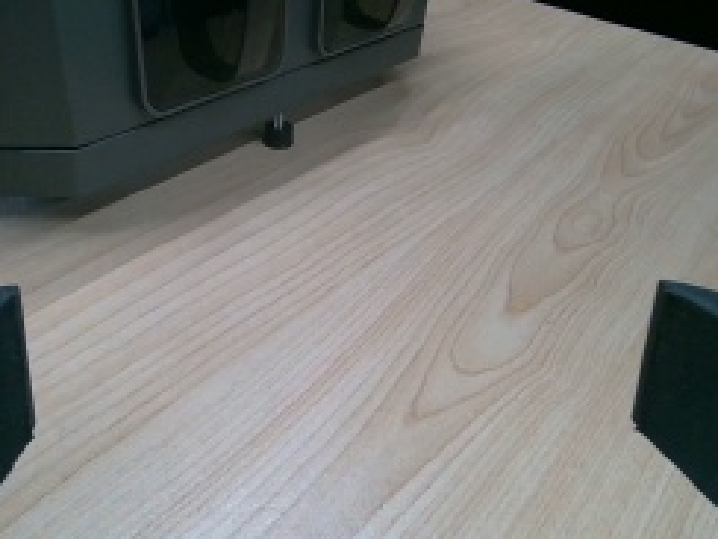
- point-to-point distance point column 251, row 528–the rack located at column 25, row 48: 18.4 centimetres
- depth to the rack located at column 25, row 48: 21.8 centimetres
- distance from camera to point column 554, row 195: 36.8 centimetres
